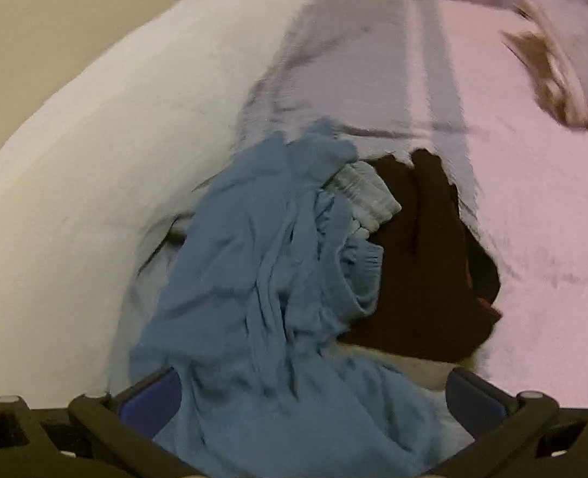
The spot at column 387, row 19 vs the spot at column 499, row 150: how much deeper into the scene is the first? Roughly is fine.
0.39 m.

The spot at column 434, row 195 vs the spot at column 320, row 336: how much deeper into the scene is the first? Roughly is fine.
0.13 m.

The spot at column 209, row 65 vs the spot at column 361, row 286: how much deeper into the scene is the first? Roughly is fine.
0.22 m.

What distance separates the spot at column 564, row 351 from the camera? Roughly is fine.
0.39 m.

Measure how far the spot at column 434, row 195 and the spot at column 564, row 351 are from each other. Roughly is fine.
0.26 m.

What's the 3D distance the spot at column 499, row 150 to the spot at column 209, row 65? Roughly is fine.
0.51 m.

